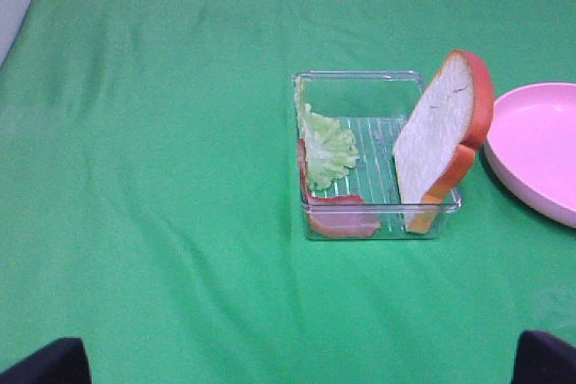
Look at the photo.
Is the bread slice @ (442,138) less than 6 inches from the gripper's fingertips? Answer: no
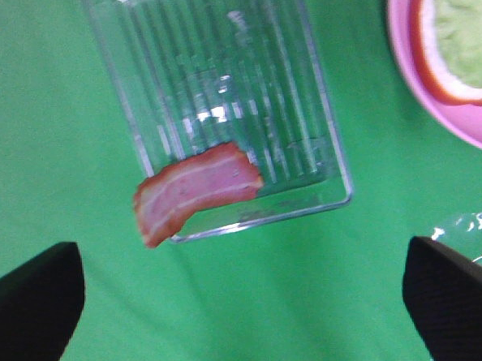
Is the plate @ (478,125) less than 7 inches from the gripper's fingertips? Answer: no
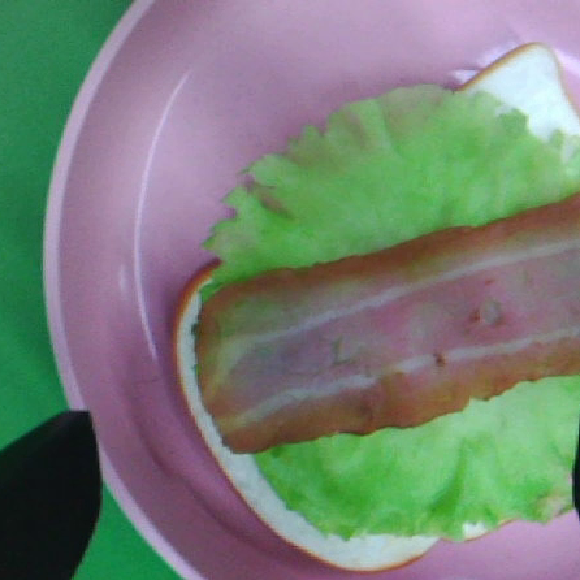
Is the plate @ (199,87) less than 7.3 inches from the gripper's fingertips? Answer: yes
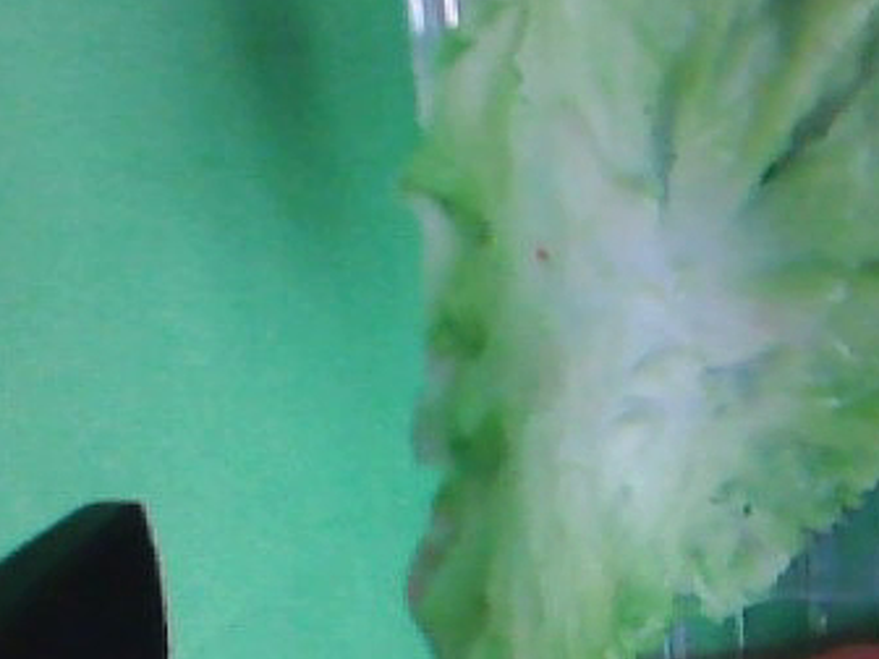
Is the lettuce less than 3.9 inches from the gripper's fingertips? Answer: yes
